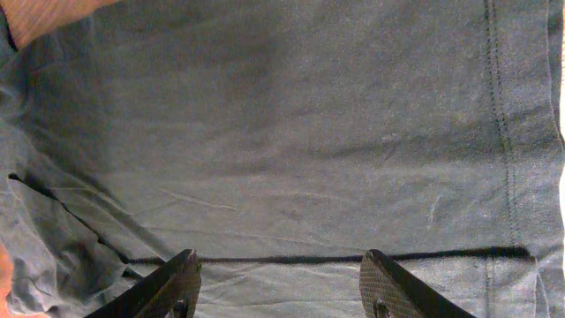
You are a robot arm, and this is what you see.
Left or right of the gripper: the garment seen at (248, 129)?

Left.

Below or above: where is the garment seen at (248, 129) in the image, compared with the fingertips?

Above.

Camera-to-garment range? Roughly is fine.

22 cm.

